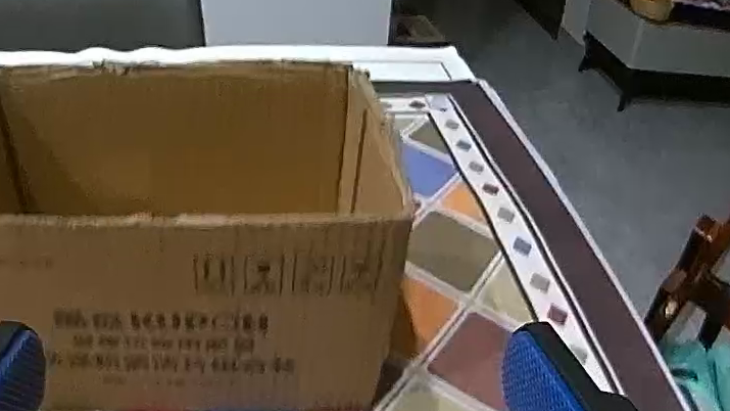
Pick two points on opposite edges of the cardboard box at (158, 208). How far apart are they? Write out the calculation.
Actual span ≈ 19.9 cm
Opposite edges: (157, 66), (161, 410)
Apparent span = √((161 − 157)² + (410 − 66)²) = 344 px
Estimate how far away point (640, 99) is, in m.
2.26
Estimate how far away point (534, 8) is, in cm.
298.6
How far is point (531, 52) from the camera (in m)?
2.58
